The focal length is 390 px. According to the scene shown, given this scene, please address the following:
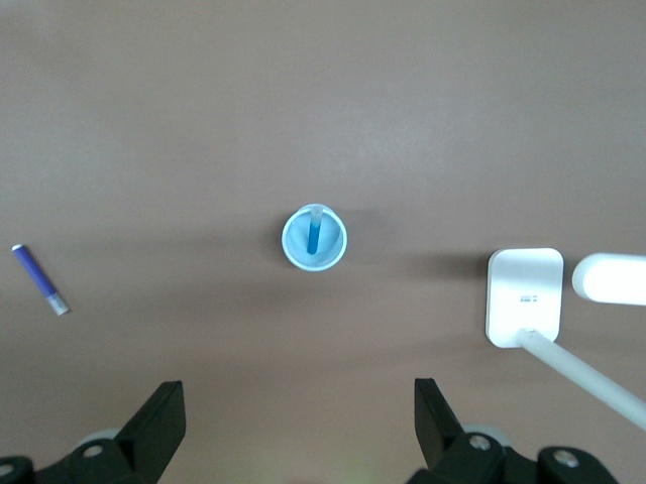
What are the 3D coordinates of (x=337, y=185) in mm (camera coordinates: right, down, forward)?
(20, -94, 624)

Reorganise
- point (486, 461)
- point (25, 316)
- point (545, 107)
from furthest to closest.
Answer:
point (25, 316) > point (545, 107) > point (486, 461)

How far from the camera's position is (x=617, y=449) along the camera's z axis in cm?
69.7

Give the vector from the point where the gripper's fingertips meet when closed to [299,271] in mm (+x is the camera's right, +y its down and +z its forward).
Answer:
(-32, -13, 483)

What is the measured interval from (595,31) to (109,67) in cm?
74.2

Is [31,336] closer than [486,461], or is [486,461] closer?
[486,461]

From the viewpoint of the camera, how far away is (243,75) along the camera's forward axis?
1.961ft

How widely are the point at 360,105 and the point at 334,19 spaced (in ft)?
0.43

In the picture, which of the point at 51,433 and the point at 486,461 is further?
the point at 51,433

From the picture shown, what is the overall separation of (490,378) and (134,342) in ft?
2.03

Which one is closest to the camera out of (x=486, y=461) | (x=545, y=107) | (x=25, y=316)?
(x=486, y=461)

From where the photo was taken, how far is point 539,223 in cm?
63.3

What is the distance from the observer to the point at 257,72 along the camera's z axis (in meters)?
0.60

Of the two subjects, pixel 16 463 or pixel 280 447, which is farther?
pixel 280 447

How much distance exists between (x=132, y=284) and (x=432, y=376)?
1.753ft

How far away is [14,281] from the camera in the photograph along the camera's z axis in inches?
25.59

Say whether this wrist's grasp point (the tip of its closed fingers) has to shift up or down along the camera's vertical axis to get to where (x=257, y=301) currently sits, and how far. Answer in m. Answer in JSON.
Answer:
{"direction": "down", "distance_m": 0.038}

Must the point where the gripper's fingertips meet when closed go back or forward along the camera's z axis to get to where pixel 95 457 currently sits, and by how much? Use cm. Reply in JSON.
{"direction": "back", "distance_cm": 6.4}

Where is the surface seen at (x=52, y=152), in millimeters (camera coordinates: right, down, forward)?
(-435, -145, 617)

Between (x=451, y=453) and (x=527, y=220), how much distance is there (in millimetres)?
615

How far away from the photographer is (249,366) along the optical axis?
673 mm

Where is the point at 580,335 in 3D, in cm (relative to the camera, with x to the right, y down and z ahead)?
(43.8, 15.7, 66.3)

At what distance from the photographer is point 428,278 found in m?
0.65

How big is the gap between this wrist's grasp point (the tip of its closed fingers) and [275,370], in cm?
54.0

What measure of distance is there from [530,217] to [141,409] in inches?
25.50

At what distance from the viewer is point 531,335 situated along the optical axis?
62.0 cm

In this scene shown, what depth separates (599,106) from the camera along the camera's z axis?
1.978ft
